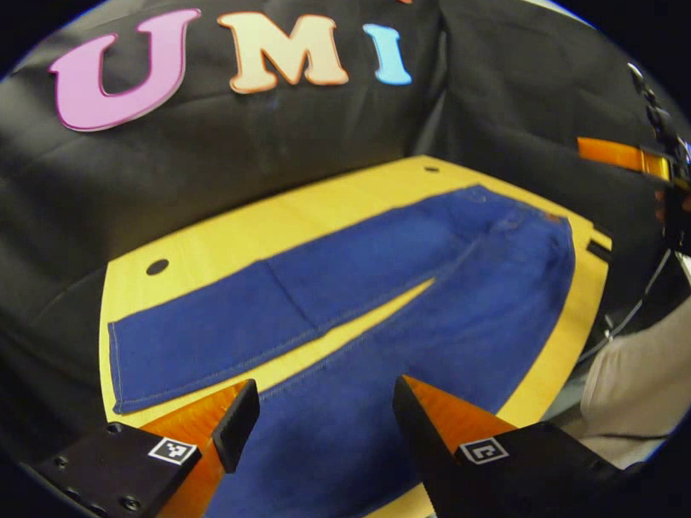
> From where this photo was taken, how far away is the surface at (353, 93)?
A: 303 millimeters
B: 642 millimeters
B
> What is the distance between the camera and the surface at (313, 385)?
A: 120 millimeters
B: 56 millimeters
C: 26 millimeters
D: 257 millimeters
D
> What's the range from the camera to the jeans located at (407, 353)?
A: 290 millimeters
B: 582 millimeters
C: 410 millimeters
A
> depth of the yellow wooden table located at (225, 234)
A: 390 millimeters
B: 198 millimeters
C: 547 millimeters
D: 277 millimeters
C
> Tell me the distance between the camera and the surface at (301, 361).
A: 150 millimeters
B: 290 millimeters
B
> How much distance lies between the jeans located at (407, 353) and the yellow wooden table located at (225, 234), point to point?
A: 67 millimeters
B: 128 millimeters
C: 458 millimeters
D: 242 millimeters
C
